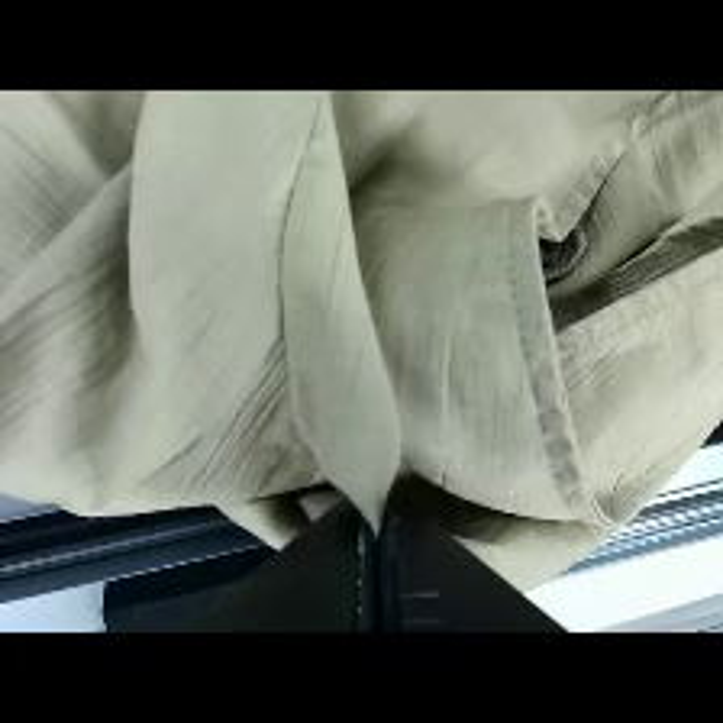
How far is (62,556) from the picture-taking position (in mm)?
276

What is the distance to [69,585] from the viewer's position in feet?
0.92

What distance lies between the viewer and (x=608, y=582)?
13.53 inches

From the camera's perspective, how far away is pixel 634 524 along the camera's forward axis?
1.107 ft

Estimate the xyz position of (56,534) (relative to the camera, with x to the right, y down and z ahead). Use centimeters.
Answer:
(-9.9, 5.6, 27.2)

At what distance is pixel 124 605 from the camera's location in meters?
0.29

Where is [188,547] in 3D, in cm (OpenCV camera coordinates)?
(-5.5, 6.4, 28.5)

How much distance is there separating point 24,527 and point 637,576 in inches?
10.14

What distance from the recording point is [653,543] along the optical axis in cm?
34.4

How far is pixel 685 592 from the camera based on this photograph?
0.36 metres

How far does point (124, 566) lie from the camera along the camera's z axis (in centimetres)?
28.3

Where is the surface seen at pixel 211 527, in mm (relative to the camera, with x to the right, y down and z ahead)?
(-46, 56, 285)

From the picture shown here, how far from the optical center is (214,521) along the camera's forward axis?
28.4 centimetres

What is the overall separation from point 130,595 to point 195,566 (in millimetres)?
26
